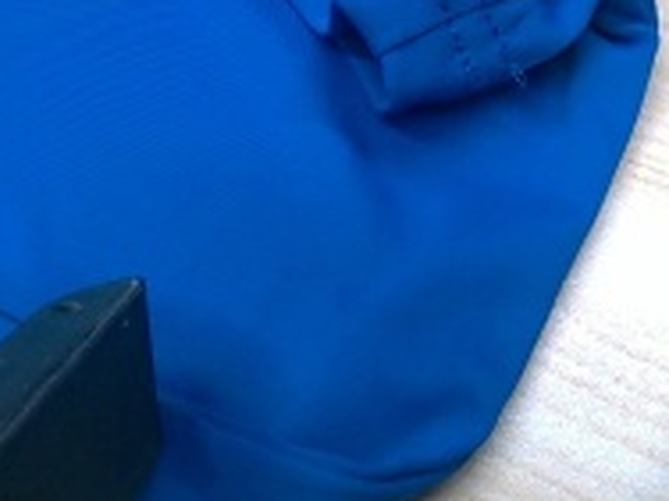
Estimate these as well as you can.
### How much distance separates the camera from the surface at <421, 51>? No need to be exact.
10 cm

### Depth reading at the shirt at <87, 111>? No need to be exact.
12 cm

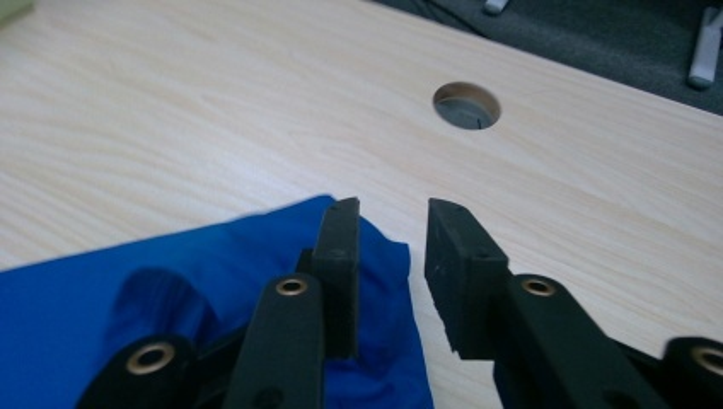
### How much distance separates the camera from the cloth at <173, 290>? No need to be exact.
19 cm

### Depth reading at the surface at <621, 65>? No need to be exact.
129 cm

